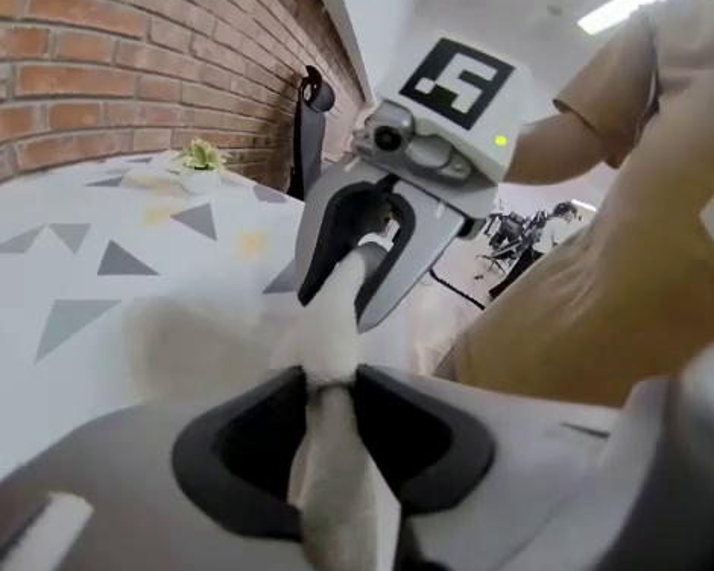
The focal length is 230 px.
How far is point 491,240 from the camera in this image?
4.065 meters

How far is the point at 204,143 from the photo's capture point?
0.252 metres

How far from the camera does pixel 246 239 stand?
0.861 feet

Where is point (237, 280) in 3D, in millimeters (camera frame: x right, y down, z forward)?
(-116, -3, 203)

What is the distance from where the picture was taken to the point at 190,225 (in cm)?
22.8

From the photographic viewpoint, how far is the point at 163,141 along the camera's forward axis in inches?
13.67

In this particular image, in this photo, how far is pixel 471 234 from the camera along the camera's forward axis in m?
0.162

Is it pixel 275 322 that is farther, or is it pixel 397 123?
pixel 275 322

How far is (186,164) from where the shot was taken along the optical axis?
253mm

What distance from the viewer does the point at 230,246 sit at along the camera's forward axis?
23.6 cm

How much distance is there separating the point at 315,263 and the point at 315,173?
100.5cm

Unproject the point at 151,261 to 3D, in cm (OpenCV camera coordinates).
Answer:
(-19.2, -1.7, 16.2)

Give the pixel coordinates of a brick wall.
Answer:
(60, 25)

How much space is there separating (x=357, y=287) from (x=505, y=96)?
0.449ft

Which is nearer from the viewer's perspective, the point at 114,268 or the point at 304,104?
the point at 114,268

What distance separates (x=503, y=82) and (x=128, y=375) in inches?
10.86

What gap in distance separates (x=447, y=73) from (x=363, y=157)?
75 millimetres

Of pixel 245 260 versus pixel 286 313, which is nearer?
pixel 286 313
